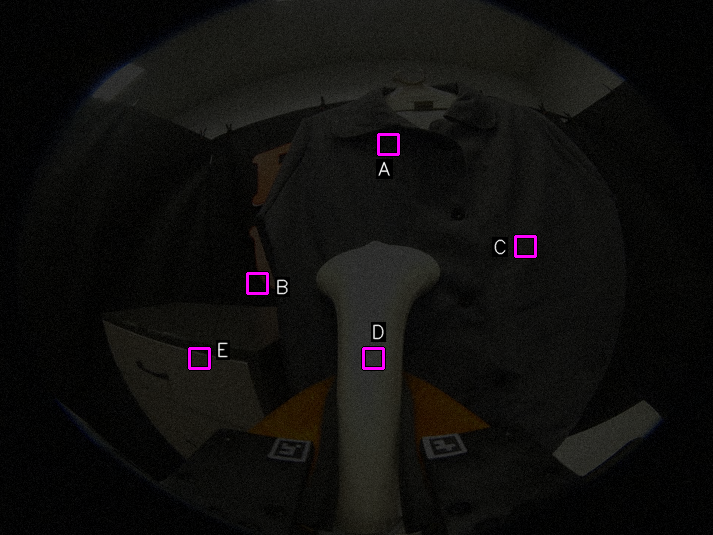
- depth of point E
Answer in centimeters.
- about 25.2 cm
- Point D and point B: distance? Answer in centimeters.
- about 104.6 cm
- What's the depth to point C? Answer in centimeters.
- about 20.6 cm
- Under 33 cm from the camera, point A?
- yep
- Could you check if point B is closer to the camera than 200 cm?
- yep
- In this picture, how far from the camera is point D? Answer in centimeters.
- about 11.3 cm
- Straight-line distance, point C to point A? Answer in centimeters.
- about 20.3 cm
